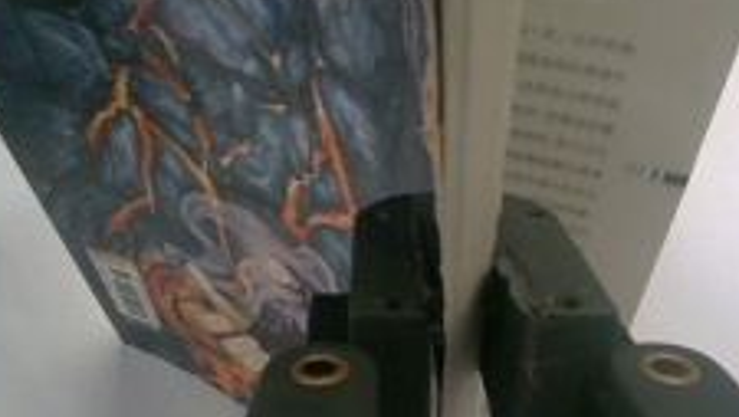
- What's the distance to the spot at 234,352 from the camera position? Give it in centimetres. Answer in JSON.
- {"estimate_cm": 24.0}
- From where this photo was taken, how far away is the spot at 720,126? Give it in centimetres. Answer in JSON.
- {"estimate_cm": 35.5}
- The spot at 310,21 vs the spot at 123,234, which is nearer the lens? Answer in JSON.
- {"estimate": "spot at 310,21"}
